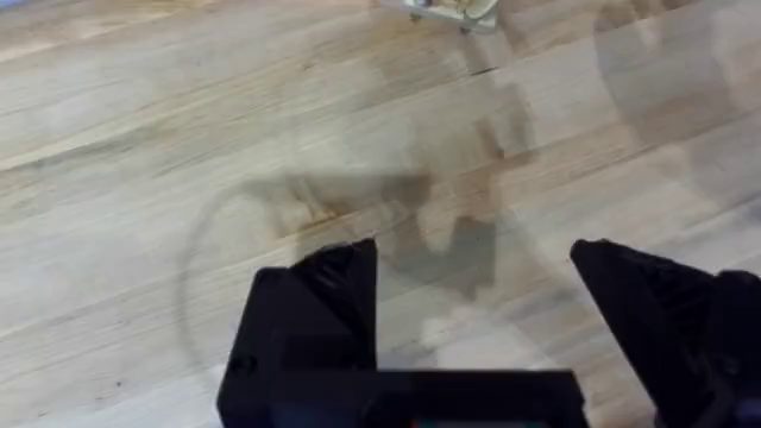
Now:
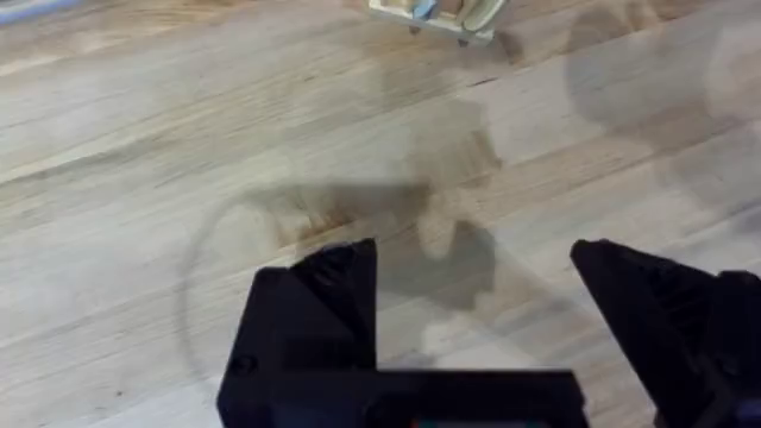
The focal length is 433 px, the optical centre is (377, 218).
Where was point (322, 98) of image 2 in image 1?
[322, 86]
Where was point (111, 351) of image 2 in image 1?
[109, 341]
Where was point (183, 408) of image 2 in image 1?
[183, 399]
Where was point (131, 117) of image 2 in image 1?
[128, 105]
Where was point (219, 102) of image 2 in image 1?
[217, 91]
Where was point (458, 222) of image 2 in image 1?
[458, 214]
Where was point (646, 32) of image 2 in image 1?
[650, 21]
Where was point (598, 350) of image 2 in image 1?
[599, 340]
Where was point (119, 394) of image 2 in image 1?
[118, 384]
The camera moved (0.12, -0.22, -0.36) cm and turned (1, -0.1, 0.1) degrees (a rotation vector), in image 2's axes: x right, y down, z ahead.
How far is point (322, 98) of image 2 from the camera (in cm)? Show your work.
In image 1: (322, 86)
Lens distortion: small
With the camera's turn undone = (322, 86) rotated by (-1, 0.1, -0.1) degrees = (323, 94)
Disparity in y = 94 - 98 = -4 px, too small to triangulate
Depth ≈ 42.6 cm
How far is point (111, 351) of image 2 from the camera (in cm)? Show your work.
In image 1: (109, 341)
Lens distortion: small
With the camera's turn undone = (109, 341) rotated by (-1, 0.1, -0.1) degrees = (109, 350)
Disparity in x = 109 - 111 = -2 px, too small to triangulate
Depth ≈ 39.4 cm
